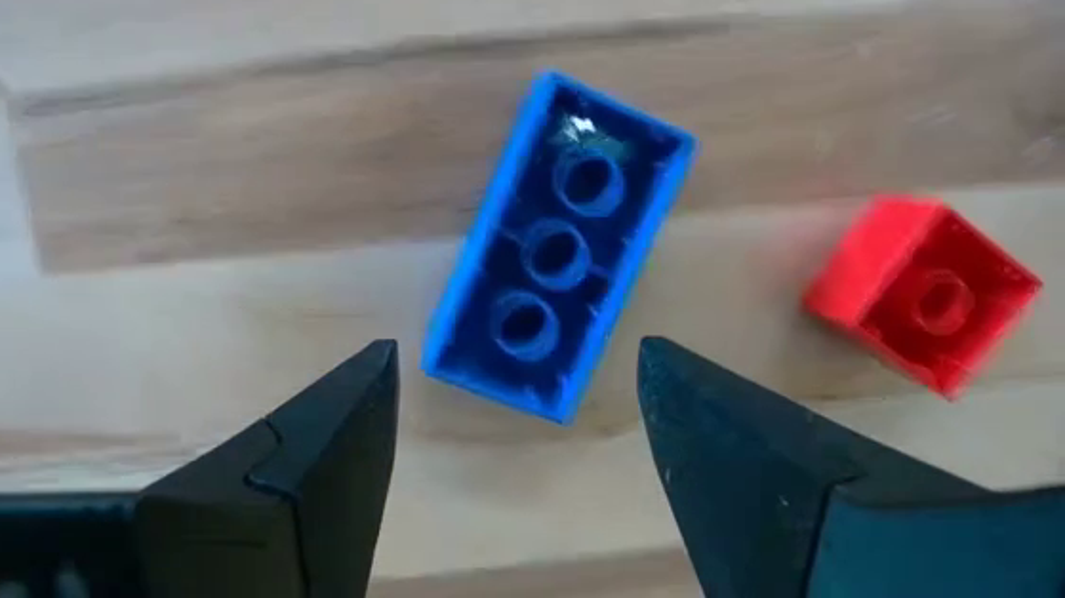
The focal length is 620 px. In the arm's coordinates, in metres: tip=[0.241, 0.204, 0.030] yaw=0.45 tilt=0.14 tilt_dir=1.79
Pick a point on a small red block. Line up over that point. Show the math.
Small red block: pixel (919, 290)
Where the gripper would land: (515, 326)
Gap right in the picture ~ 0.086 m
Gap up in the picture ~ 0.006 m
Picture right, in the arm's axes = (cos(yaw), sin(yaw)) = (cos(0.45), sin(0.45)) = (0.900, 0.435)
Picture up, in the arm's axes = (-sin(yaw), cos(yaw)) = (-0.435, 0.900)
Move = gap right * picture right + gap up * picture up = 0.086 * (0.900, 0.435) + 0.006 * (-0.435, 0.900) = (0.075, 0.043) m
New position = tip + move = (0.241, 0.204) + (0.075, 0.043) = (0.316, 0.247) m
Distance to move = sqrt(0.075**2 + 0.043**2) = 0.086 m
Lined up before the move (within 0.02 m)? 0.086 >= 0.02, so no
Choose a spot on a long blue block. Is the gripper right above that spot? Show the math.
Long blue block: pixel (597, 160)
Where the gripper would land: (515, 326)
Gap right in the picture ~ 0.015 m
Gap up in the picture ~ 0.034 m
Picture right, in the arm's axes = (cos(yaw), sin(yaw)) = (cos(0.45), sin(0.45)) = (0.900, 0.435)
Picture up, in the arm's axes = (-sin(yaw), cos(yaw)) = (-0.435, 0.900)
Move = gap right * picture right + gap up * picture up = 0.015 * (0.900, 0.435) + 0.034 * (-0.435, 0.900) = (-0.001, 0.037) m
New position = tip + move = (0.241, 0.204) + (-0.001, 0.037) = (0.240, 0.241) m
Distance to move = sqrt((-0.001)**2 + 0.037**2) = 0.037 m
Lined up (within 0.02 m)? 0.037 >= 0.02, so no
